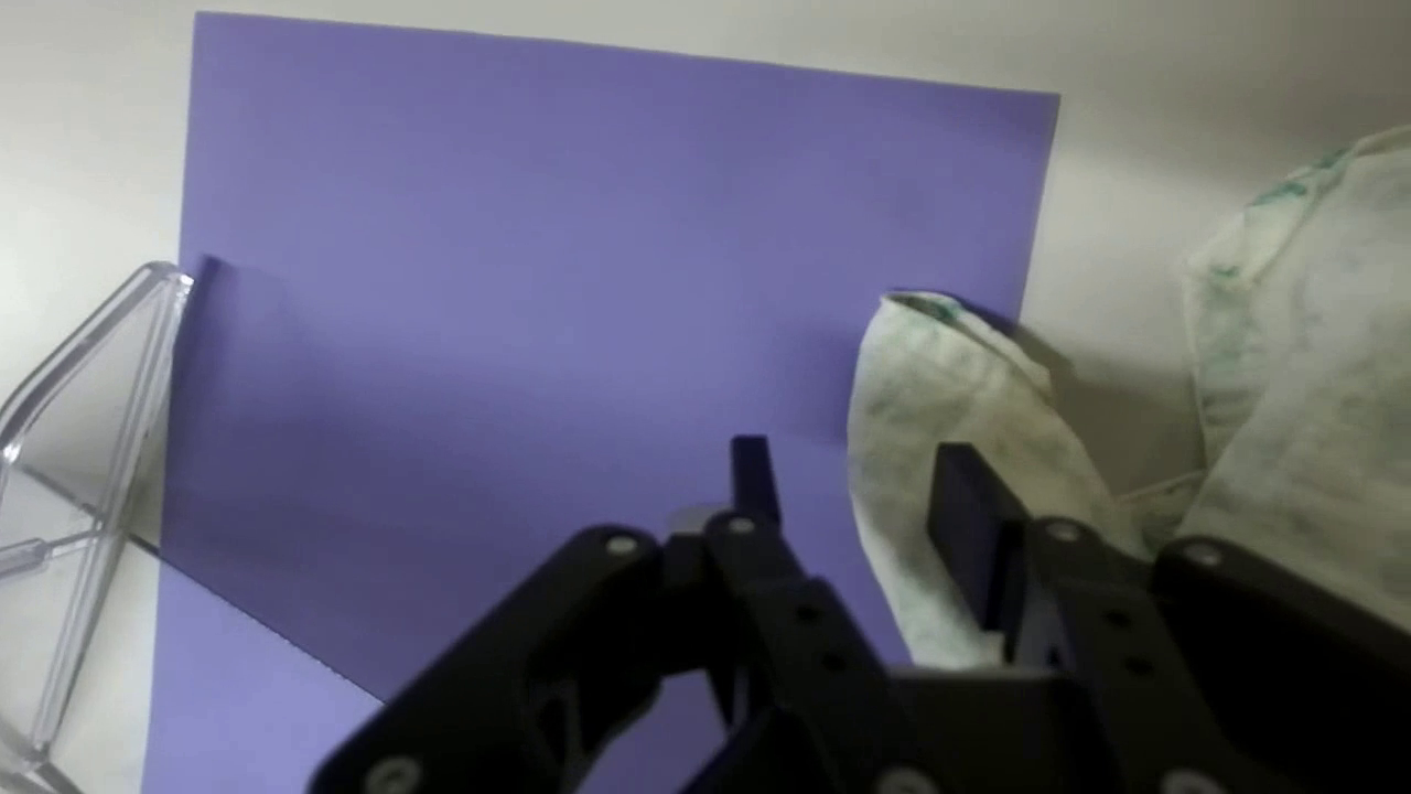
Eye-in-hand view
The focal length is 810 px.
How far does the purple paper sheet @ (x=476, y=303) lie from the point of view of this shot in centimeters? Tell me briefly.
It's 24.5 cm away.
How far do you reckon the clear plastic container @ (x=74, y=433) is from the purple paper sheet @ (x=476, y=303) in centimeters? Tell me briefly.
I get 15.5 cm.
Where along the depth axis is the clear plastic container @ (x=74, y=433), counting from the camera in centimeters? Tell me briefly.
It's roughly 27.6 cm from the lens.
